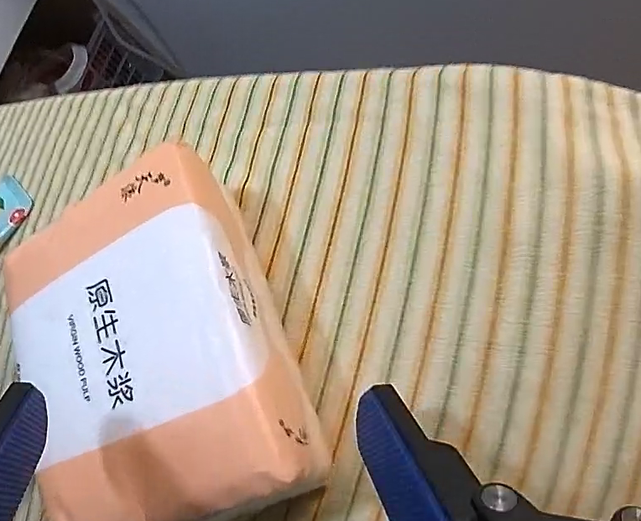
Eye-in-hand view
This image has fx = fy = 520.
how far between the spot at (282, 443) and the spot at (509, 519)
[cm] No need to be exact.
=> 6
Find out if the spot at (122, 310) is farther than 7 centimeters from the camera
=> yes
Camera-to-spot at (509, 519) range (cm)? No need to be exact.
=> 7
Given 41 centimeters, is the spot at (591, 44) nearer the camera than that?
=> no
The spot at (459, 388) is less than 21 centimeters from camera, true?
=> yes
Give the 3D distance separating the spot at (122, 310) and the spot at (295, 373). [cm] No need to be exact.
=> 5
